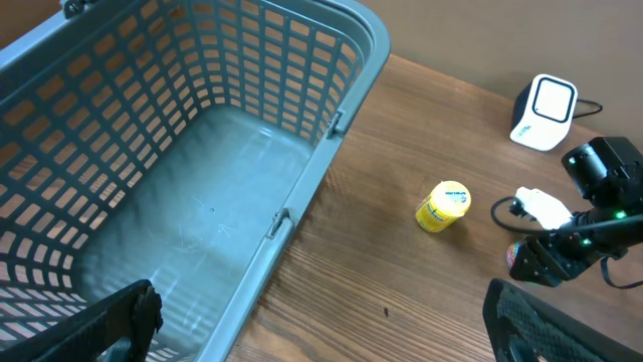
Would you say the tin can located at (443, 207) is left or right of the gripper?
For the tin can located at (443, 207), it's right.

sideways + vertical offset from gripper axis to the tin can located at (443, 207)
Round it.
Move 18 cm right and 17 cm down.

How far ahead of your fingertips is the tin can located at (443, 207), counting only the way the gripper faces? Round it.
The tin can located at (443, 207): 34 cm.

